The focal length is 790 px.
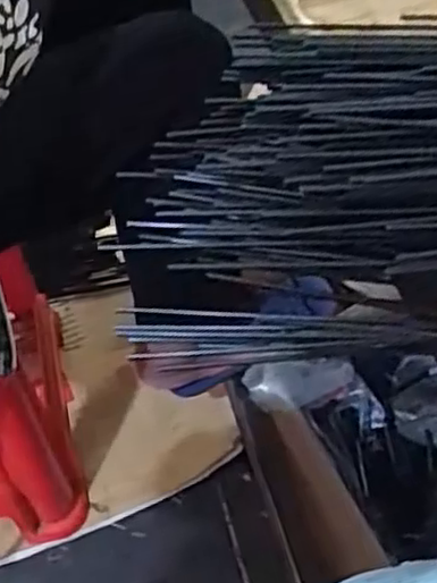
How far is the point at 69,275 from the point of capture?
4.095 feet

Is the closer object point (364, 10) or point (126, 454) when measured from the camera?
point (364, 10)

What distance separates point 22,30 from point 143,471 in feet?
2.244

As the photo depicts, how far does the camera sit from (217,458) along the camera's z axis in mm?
1049

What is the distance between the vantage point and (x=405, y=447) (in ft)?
2.991

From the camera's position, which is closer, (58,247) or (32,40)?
(32,40)

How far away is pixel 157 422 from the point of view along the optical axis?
111.9 cm

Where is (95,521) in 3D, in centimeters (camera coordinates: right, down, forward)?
(-16.4, 30.8, 103.6)

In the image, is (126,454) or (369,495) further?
(126,454)

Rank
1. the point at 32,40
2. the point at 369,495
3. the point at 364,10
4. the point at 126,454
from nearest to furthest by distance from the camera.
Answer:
the point at 364,10
the point at 32,40
the point at 369,495
the point at 126,454

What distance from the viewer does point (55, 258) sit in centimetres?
122.6

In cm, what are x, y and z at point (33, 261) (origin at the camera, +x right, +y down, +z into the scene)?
(-29.4, -4.8, 123.0)

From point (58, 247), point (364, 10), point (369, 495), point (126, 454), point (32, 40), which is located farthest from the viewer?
point (58, 247)

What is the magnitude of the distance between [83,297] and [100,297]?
0.093 feet

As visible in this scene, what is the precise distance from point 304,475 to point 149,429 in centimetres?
28.8

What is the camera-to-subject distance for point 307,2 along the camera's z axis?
50.1 centimetres

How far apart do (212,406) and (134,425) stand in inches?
4.58

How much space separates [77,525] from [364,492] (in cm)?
38.8

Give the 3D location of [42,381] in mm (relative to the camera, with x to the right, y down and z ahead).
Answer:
(-254, 130, 1115)

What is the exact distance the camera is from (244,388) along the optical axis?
3.154 ft

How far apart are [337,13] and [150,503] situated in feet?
2.393

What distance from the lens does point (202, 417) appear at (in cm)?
111.3

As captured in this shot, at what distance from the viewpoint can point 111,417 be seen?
1131mm
